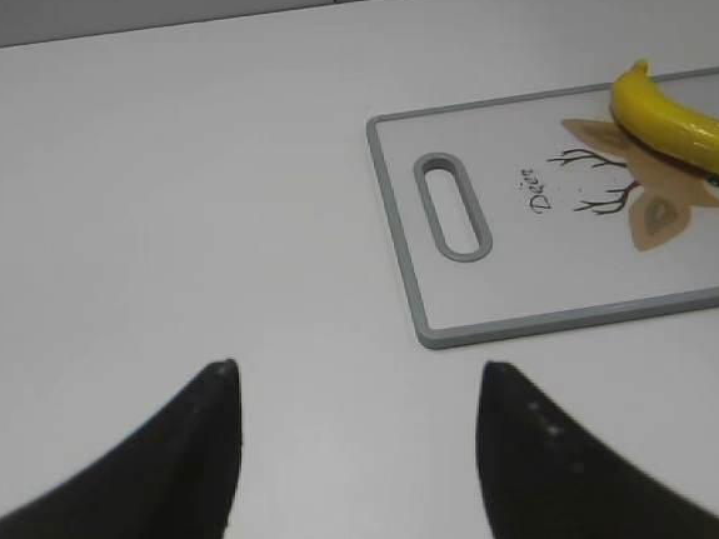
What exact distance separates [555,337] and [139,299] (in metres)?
0.279

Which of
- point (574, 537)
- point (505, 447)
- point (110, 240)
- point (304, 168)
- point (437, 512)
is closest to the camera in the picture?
point (574, 537)

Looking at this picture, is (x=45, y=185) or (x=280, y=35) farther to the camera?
(x=280, y=35)

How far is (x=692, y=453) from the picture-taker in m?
0.344

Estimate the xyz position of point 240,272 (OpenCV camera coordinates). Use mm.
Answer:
(-85, 2, 436)

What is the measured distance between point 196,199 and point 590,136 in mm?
317

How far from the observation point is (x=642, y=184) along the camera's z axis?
0.457m

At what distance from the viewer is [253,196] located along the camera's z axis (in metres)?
0.481

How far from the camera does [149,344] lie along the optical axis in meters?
0.403

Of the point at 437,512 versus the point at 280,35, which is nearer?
the point at 437,512

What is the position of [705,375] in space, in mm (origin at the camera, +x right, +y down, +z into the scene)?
(204, 62, 372)

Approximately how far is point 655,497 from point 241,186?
44.1 centimetres

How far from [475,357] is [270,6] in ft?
1.492

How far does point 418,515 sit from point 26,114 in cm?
49.1

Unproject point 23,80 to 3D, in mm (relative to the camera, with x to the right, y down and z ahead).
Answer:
(-329, -185, 593)

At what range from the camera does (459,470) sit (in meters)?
0.345

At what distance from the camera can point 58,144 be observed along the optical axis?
53.1 cm

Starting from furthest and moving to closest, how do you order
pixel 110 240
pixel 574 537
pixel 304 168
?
pixel 304 168 > pixel 110 240 > pixel 574 537

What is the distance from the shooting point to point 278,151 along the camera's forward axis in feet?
1.676

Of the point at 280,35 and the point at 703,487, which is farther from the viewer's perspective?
the point at 280,35

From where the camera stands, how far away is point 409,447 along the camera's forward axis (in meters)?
0.354

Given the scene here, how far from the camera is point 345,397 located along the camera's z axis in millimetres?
374

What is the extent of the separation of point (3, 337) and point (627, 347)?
0.404m
